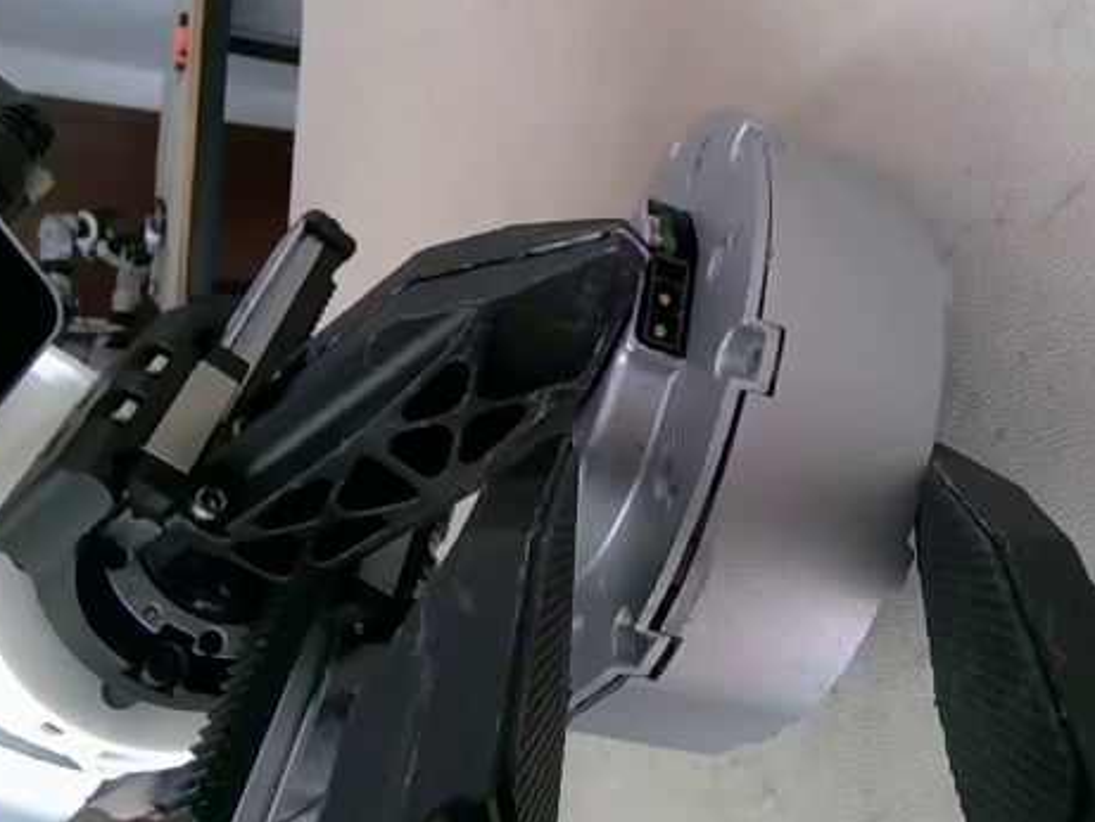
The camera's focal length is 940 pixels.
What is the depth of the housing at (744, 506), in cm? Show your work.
Physical span ≈ 7.1 cm
Edge pixels: (698, 752), (812, 148)
Span in pixels = √((812 − 698)² + (752 − 148)²) = 615 px
Depth = focal length × physical span ÷ span in pixels = 940 × 7.1 ÷ 615 = 10.9 cm
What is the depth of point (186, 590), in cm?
13.9
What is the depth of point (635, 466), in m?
0.11
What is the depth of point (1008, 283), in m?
0.12
